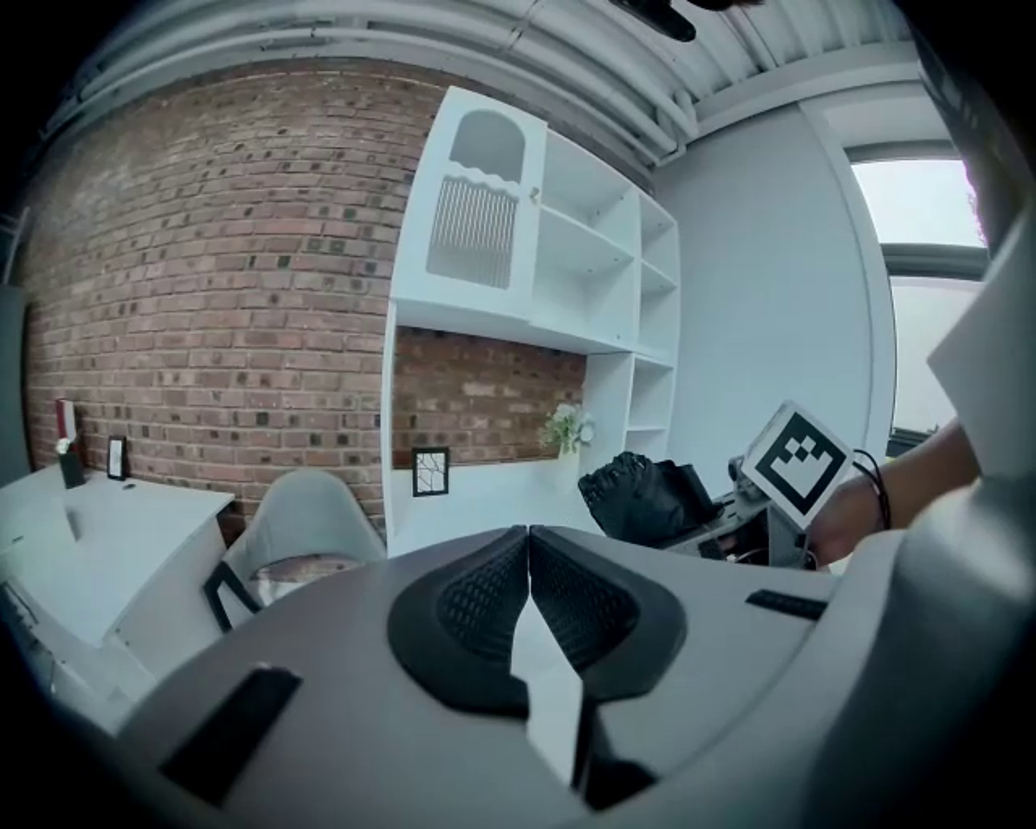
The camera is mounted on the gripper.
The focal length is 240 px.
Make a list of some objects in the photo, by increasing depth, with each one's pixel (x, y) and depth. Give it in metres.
white cabinet: [512, 229]; 0.483 m
black photo frame: [426, 462]; 0.691 m
white desk: [481, 497]; 0.739 m
white cabinet: [628, 397]; 0.764 m
white flower vase: [565, 478]; 0.817 m

